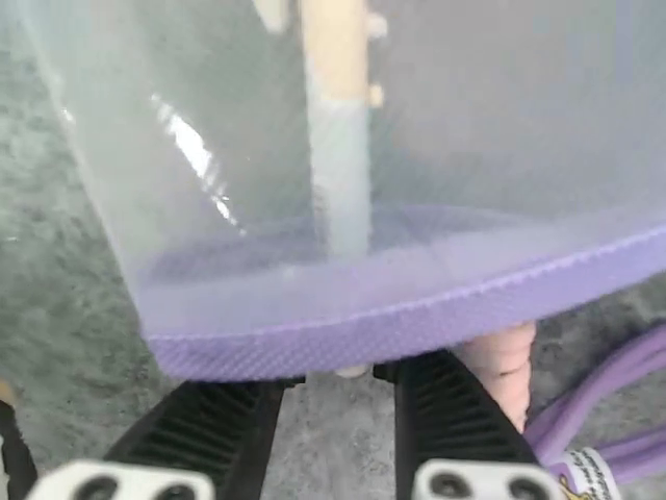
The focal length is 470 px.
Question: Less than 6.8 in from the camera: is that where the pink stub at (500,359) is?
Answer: yes

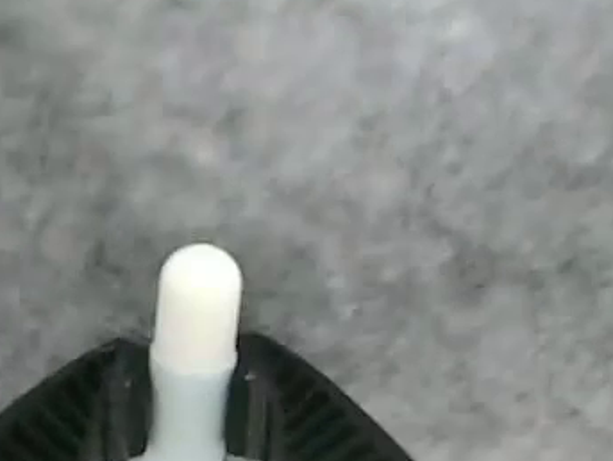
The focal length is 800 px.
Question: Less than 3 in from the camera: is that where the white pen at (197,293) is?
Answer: no

